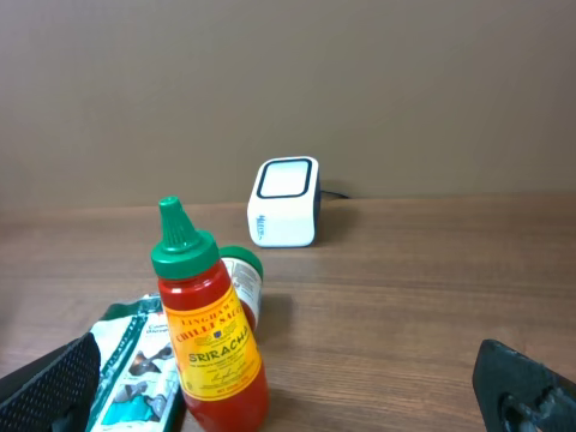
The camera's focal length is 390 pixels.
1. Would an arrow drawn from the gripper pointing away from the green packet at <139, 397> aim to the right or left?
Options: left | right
right
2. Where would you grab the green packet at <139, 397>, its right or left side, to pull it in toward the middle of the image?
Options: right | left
right
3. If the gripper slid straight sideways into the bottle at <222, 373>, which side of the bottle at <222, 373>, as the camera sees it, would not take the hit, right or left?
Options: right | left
left
